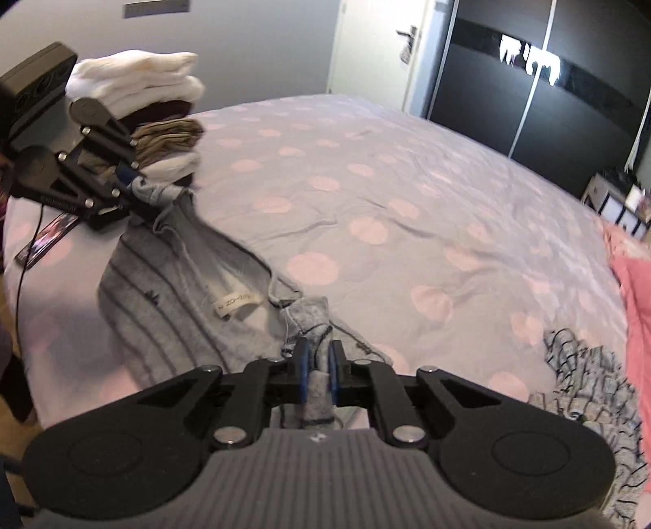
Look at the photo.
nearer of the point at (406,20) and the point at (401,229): the point at (401,229)
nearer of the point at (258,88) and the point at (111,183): the point at (111,183)
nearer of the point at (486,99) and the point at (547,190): the point at (547,190)
